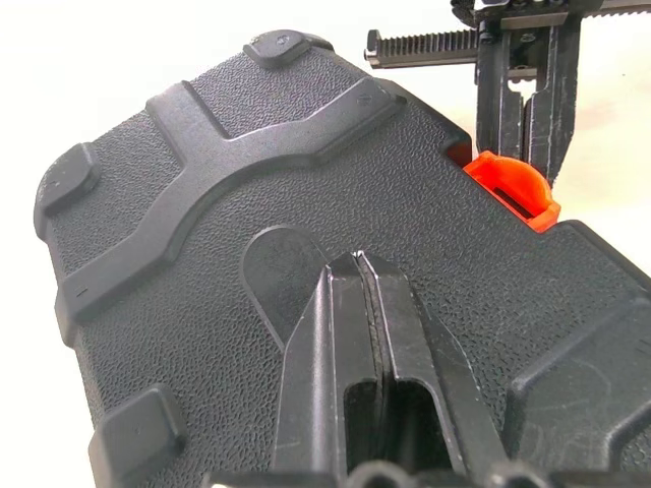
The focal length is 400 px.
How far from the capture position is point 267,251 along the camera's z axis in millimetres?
125

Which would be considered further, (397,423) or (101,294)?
(101,294)

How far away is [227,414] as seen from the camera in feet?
0.35

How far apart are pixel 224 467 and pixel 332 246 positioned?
0.216 ft

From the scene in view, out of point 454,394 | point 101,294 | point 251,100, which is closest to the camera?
point 454,394

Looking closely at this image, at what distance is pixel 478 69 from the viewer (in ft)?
0.45

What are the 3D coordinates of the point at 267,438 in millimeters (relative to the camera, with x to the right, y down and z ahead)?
(-14, 49, 102)

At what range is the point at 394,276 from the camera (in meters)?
0.08

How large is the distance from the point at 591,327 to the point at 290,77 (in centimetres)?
13.5

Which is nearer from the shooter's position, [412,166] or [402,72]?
[412,166]

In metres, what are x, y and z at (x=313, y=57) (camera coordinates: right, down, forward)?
(-0.004, -0.078, 0.165)

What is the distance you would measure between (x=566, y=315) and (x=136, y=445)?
4.54 inches

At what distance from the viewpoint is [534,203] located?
0.12 metres

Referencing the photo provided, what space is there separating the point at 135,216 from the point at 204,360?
0.212 feet

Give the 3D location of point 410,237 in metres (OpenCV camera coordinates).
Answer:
(0.025, -0.003, 0.117)

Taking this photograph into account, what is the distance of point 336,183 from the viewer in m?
0.13

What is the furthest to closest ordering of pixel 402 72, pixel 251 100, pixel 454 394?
pixel 402 72, pixel 251 100, pixel 454 394

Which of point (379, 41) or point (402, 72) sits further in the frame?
point (402, 72)

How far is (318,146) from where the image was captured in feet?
0.45

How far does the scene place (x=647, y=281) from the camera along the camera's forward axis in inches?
3.77

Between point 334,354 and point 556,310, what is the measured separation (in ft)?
0.22

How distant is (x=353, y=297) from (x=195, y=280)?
2.91 inches

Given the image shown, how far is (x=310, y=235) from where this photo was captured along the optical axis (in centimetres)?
12.5
